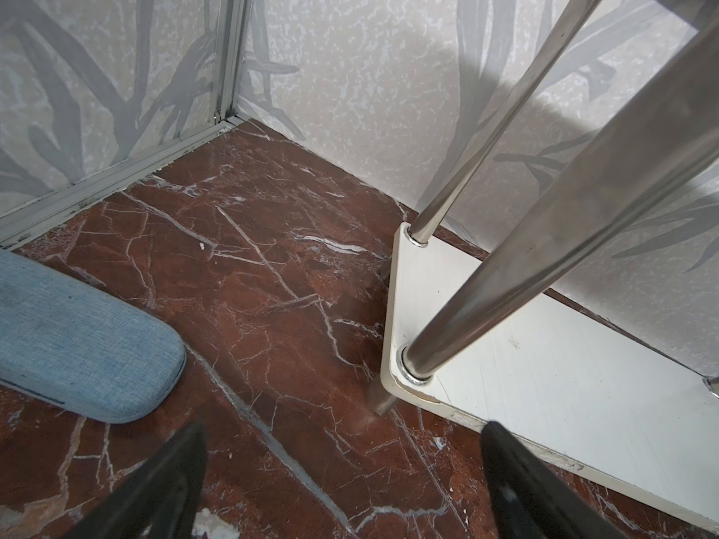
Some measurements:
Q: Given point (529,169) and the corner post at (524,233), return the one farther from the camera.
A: I'd go with point (529,169).
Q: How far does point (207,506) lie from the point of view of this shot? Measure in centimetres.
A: Around 18cm.
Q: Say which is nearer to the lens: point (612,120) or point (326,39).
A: Point (612,120).
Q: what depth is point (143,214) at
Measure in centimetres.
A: 29cm from the camera.
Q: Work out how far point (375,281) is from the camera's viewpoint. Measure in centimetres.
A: Around 38cm.
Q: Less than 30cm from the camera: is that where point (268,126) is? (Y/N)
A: N
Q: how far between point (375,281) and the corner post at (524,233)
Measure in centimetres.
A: Roughly 23cm in a straight line.
